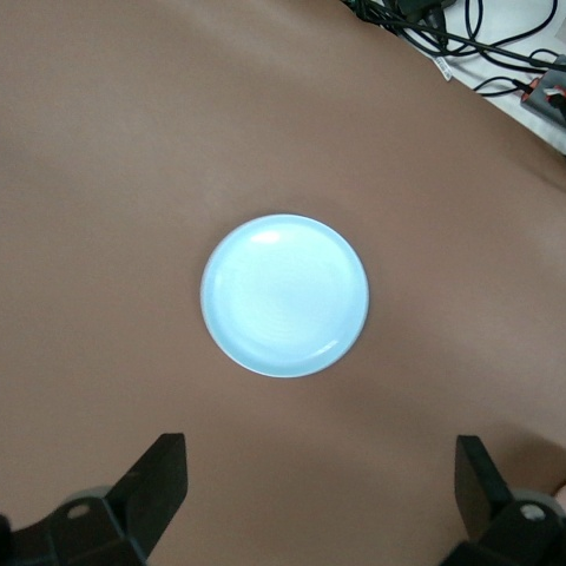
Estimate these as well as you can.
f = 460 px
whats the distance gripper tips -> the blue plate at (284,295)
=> 0.375 m
